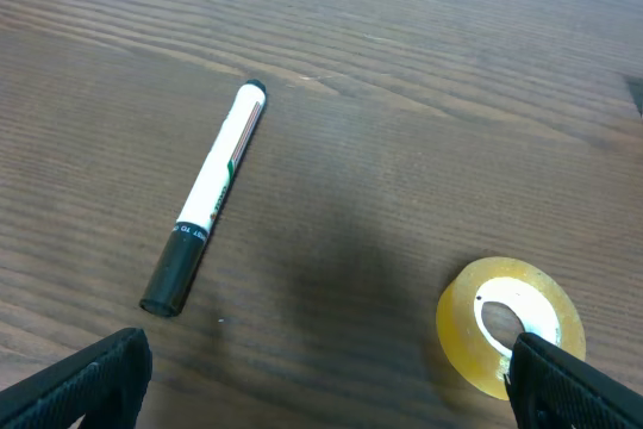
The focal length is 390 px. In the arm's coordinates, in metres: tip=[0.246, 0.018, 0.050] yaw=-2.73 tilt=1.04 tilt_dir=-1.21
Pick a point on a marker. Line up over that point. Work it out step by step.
Marker: pixel (166, 292)
Where the gripper would land: (306, 394)
Error right in the image ≈ -0.059 m
Error up in the image ≈ 0.035 m
Image right, in the arm's axes = (cos(yaw), sin(yaw)) = (cos(-2.73), sin(-2.73)) = (-0.916, -0.400)
Image up, in the arm's axes = (-sin(yaw), cos(yaw)) = (0.400, -0.916)
Move = error right * image right + error up * image up = -0.059 * (-0.916, -0.400) + 0.035 * (0.400, -0.916) = (0.068, -0.008) m
Target = tip + move = (0.246, 0.018) + (0.068, -0.008) = (0.314, 0.010) m
Length of the move = sqrt(0.068^2 + (-0.008)^2) = 0.068 m
Lined up already (within 0.02 m)? 0.068 >= 0.02, so no
